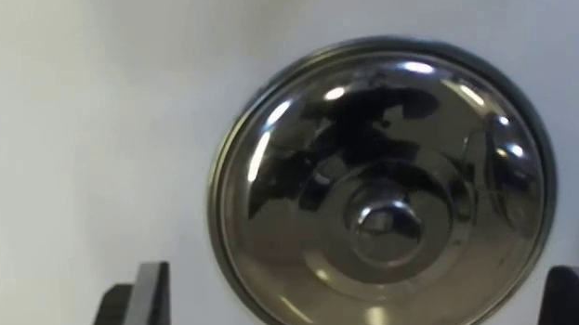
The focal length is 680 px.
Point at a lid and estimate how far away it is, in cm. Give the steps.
Position in the image: (383, 201)
Opposite edges: (210, 195), (554, 195)
Span in the image = 554 - 210 = 344 px
Physical span ≈ 9.3 cm
Depth = focal length · physical span / span in the image = 680 · 9.3 / 344 = 18.4 cm
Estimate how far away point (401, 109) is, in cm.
17.6
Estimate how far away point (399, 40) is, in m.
0.176
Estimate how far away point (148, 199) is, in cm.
19.8
